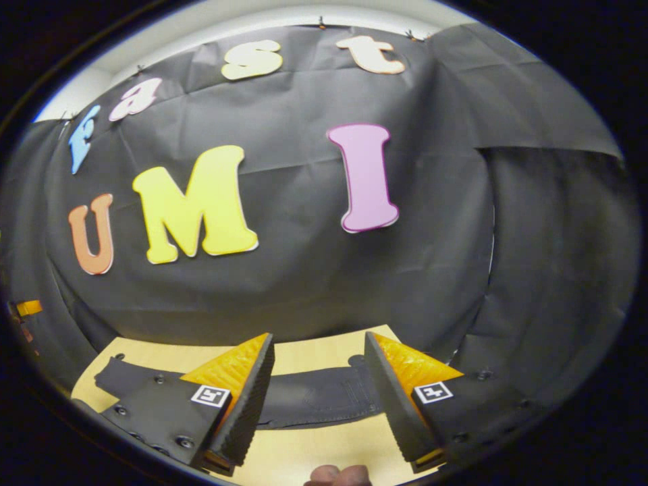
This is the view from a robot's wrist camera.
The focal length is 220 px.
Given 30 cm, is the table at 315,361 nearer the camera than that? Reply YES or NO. NO
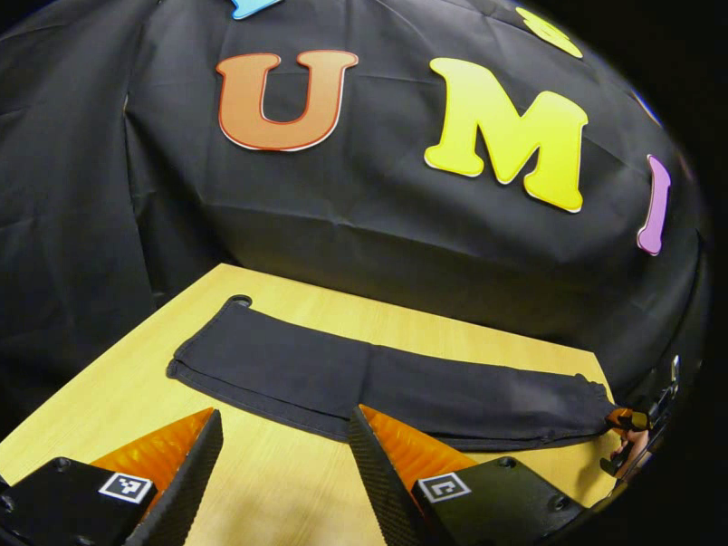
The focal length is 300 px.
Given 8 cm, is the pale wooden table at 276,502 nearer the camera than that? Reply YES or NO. NO
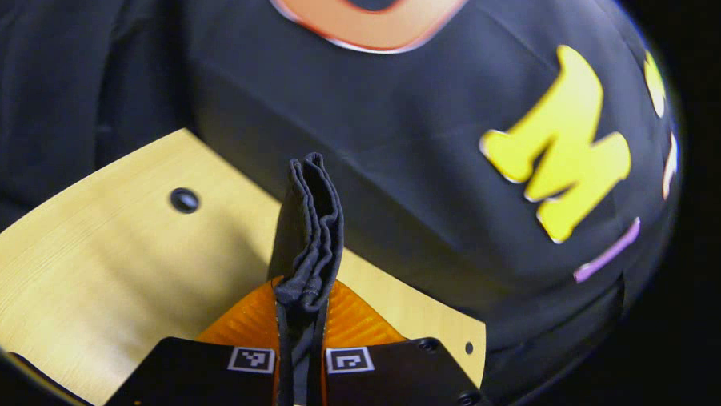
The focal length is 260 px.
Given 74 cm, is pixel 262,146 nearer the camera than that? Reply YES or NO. YES
